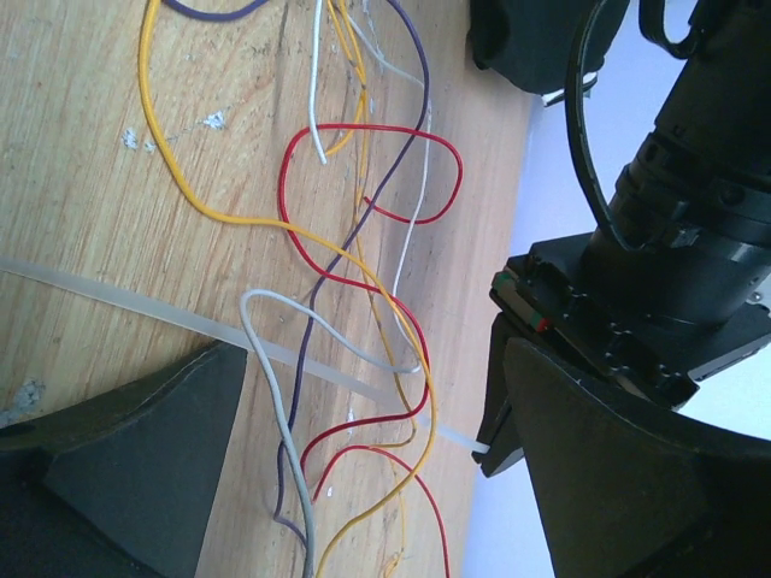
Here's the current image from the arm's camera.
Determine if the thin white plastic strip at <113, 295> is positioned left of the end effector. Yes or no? yes
